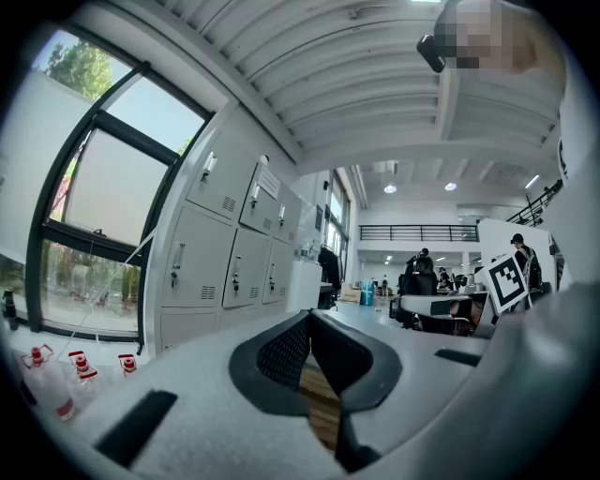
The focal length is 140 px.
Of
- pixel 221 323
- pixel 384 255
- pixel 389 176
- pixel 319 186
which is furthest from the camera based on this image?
pixel 384 255

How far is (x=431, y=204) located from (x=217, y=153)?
280.38 inches

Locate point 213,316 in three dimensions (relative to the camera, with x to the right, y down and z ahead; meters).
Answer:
(-0.454, 0.380, 0.587)

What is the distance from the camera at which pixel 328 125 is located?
4.822 feet

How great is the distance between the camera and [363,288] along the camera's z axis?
443.5 centimetres

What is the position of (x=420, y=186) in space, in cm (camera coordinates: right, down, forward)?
(447.3, -209.8, 438.0)

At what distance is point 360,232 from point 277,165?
17.348ft

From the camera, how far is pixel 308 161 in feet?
6.159

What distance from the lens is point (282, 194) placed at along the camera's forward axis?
41.52 inches

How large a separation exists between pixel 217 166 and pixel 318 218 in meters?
2.220

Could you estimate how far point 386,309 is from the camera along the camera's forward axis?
3476 millimetres

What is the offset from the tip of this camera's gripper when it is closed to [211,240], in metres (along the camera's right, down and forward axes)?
(-0.448, -0.053, 0.492)

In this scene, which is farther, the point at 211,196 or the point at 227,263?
the point at 227,263

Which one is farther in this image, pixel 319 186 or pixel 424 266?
pixel 319 186

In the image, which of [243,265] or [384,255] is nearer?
[243,265]

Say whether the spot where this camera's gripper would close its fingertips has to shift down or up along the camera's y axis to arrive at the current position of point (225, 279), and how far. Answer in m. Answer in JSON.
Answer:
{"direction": "down", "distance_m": 0.151}

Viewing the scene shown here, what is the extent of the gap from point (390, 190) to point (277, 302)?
601.8cm

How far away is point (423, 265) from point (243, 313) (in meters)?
1.713

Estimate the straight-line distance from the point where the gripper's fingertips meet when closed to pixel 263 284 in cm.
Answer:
86.7

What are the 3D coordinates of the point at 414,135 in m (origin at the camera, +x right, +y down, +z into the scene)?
(1.251, -1.192, 1.141)

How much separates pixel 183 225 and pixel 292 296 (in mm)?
951

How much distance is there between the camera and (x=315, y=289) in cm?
145.3

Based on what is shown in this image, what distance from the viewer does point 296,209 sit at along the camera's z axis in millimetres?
1238

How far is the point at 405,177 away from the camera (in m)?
4.273

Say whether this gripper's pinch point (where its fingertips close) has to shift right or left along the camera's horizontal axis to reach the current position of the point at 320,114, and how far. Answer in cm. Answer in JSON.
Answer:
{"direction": "right", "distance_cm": 17.5}

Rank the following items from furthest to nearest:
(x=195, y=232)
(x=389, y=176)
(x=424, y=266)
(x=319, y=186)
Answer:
(x=389, y=176), (x=319, y=186), (x=424, y=266), (x=195, y=232)

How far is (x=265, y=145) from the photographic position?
1467 mm
